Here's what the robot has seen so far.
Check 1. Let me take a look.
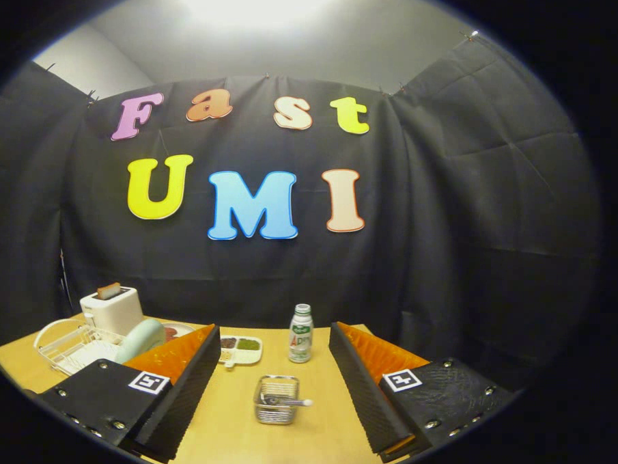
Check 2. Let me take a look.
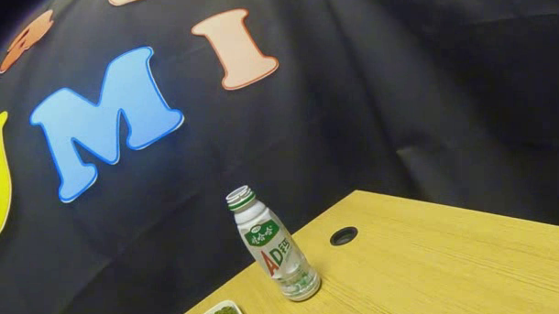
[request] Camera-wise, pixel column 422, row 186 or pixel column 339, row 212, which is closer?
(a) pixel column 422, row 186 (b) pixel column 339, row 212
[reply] b
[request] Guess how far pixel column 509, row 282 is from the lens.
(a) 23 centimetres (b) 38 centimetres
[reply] a
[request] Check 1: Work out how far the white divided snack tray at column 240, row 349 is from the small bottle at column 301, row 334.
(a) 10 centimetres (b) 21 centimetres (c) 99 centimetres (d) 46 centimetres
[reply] b
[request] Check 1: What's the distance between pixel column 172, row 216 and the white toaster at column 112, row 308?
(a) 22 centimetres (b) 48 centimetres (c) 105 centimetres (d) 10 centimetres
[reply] b
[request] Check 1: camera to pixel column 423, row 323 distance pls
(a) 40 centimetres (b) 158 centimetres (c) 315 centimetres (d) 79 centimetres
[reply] d
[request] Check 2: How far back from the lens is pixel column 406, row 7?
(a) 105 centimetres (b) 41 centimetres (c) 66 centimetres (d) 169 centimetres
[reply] c
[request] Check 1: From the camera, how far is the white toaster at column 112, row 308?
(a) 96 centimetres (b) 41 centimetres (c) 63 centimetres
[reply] b
